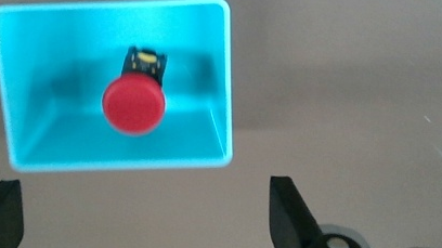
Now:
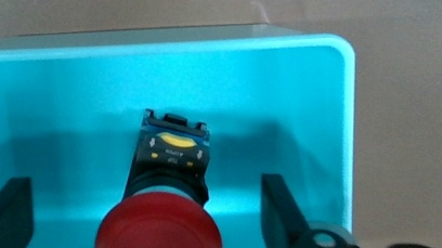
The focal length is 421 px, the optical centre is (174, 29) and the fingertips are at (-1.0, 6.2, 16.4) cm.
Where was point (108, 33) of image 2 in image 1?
out of view
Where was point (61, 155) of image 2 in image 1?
[80, 74]
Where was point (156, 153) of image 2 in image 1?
[135, 63]
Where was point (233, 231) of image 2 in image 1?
[180, 118]
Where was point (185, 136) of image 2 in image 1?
[151, 55]
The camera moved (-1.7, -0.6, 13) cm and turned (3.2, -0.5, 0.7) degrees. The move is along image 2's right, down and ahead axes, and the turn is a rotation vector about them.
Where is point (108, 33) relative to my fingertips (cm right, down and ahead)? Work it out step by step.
In image 1: out of view, so can't triangulate
Depth by eye ≈ 18.5 cm
Right of the camera = (x - centre x) · depth / focal length = (108 - 174) · 18.5 / 421 = -2.9 cm
Down from the camera = (y - centre y) · depth / focal length = (33 - 29) · 18.5 / 421 = 0.2 cm
Offset = (right, down, depth) - fingertips = (-2.9, 0.2, 18.5) - (-1.0, 6.2, 16.4) = (-1.9, -6.0, 2.1) cm
Would closing now pinch that exact spot? no
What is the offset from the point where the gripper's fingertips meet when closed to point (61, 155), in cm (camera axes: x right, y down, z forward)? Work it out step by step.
In image 1: (80, 74)
Lens distortion: small
With the camera's turn undone = (80, 74) rotated by (-3.2, 0.5, -0.7) degrees = (84, 99)
Disparity in y = 99 - 155 = -56 px
Pixels from centre = 99 - 29 = 70 px
Depth = (focal length · move down - pixels from centre · move ahead) / disparity = (421 · (-0.6) - 70 · 13) / (-56) = (-252.6 - 910) / (-56) = -1162.6 / (-56) = 20.8 cm
Right of the camera = (x - centre x) · depth / focal length = (61 - 174) · 20.8 / 421 = -5.6 cm
Down from the camera = (y - centre y) · depth / focal length = (155 - 29) · 20.8 / 421 = 6.2 cm
Offset = (right, down, depth) - fingertips = (-5.6, 6.2, 20.8) - (-1.0, 6.2, 16.4) = (-4.6, 0.0, 4.4) cm
Would closing now pinch that exact spot? no
